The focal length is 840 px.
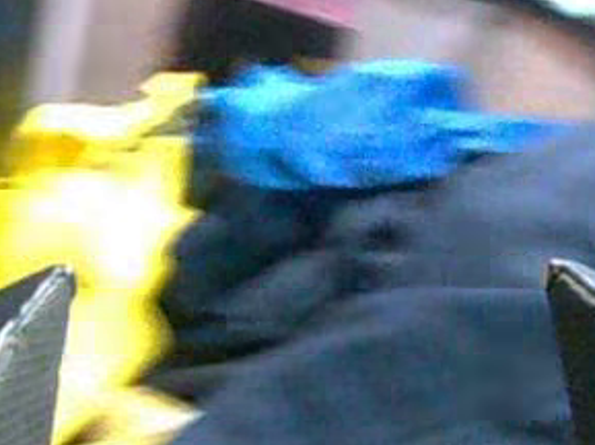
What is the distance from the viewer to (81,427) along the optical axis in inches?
9.55

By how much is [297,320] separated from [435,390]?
0.253 feet

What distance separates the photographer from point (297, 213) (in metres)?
0.33

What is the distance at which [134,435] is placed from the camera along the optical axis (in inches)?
9.14

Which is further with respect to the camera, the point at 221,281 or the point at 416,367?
the point at 221,281

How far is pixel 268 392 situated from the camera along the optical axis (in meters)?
0.22

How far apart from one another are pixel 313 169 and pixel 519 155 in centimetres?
8.4

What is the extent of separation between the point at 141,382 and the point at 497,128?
161 millimetres

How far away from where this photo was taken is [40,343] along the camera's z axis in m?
0.09

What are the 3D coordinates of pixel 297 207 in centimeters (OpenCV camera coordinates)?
(0.0, -0.6, 33.5)

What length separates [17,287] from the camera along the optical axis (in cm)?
10.0

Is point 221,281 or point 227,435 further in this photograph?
point 221,281

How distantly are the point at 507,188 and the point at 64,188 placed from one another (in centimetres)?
17.7

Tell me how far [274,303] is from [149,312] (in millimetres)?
47

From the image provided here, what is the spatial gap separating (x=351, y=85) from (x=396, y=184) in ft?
0.30

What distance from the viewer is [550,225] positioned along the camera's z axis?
251 mm

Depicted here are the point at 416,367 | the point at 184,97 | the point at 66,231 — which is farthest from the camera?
the point at 184,97

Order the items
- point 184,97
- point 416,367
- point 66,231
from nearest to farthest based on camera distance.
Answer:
point 416,367, point 66,231, point 184,97

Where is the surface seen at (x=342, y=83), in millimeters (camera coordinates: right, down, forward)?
(21, -65, 393)

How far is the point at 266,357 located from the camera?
0.23 m

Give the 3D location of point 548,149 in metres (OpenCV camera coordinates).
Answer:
(0.080, -0.024, 0.280)

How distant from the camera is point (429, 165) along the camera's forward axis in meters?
0.31
